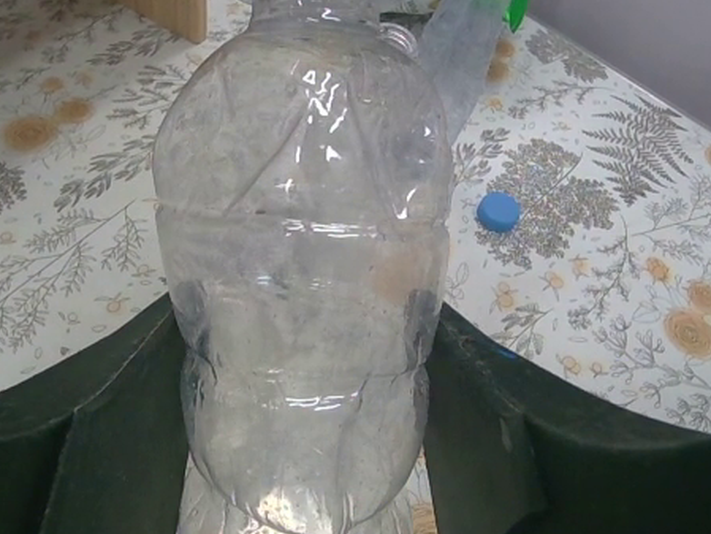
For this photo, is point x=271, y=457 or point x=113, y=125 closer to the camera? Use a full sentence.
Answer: Checking point x=271, y=457 against point x=113, y=125, the one with less depth is point x=271, y=457.
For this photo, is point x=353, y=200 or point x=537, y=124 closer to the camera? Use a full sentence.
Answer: Checking point x=353, y=200 against point x=537, y=124, the one with less depth is point x=353, y=200.
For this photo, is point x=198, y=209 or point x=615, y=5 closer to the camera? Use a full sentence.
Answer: Checking point x=198, y=209 against point x=615, y=5, the one with less depth is point x=198, y=209.
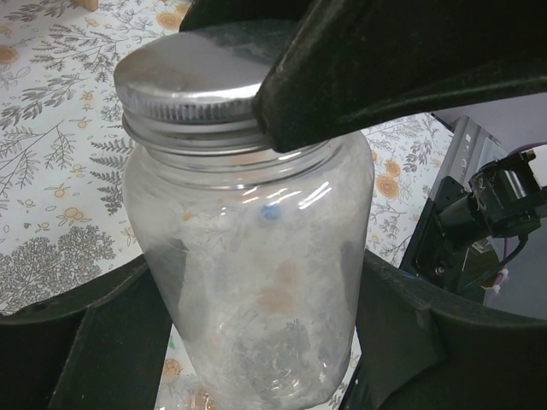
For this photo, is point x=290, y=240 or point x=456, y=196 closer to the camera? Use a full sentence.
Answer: Checking point x=290, y=240 against point x=456, y=196, the one with less depth is point x=290, y=240.
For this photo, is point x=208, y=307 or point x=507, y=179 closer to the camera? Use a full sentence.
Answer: Checking point x=208, y=307 against point x=507, y=179, the one with less depth is point x=208, y=307.
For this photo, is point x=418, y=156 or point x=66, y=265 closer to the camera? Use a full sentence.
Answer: Checking point x=418, y=156 against point x=66, y=265, the one with less depth is point x=66, y=265.
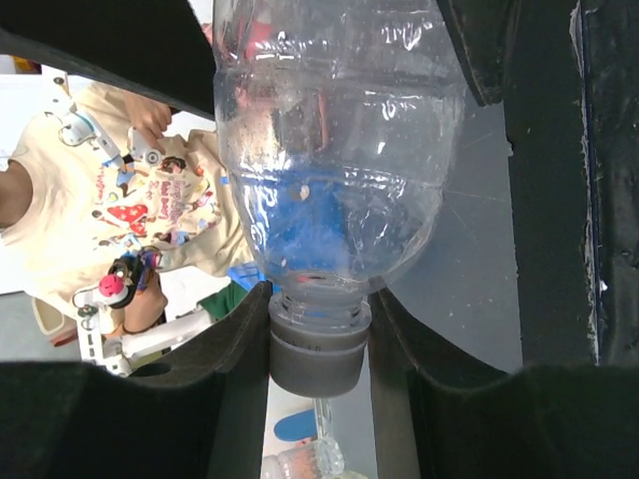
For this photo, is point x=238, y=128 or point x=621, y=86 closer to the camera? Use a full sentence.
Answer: Checking point x=238, y=128 against point x=621, y=86, the one with less depth is point x=238, y=128.
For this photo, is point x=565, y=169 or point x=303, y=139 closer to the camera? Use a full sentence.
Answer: Checking point x=565, y=169 against point x=303, y=139, the one with less depth is point x=303, y=139.
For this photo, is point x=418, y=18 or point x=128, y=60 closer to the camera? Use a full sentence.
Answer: Checking point x=418, y=18 against point x=128, y=60, the one with less depth is point x=418, y=18.
